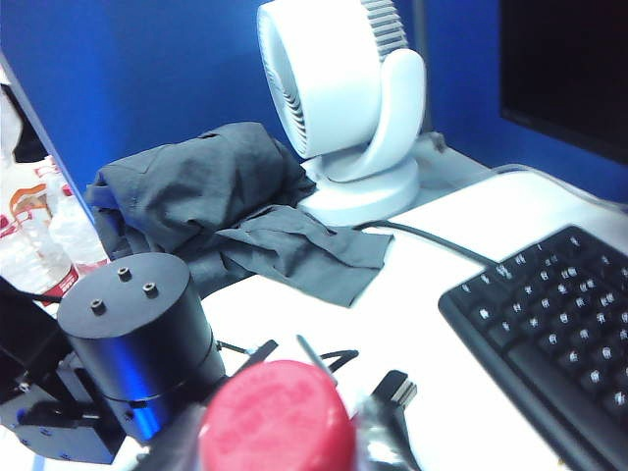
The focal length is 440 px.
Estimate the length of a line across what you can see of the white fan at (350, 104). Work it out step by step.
Actual span ≈ 20.0 cm
Edges: (280, 122), (426, 85)
Span in pixels = √((426 − 280)² + (122 − 85)²) = 151 px
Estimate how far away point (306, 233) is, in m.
0.485
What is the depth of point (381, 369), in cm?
37.3
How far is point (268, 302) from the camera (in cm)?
46.8
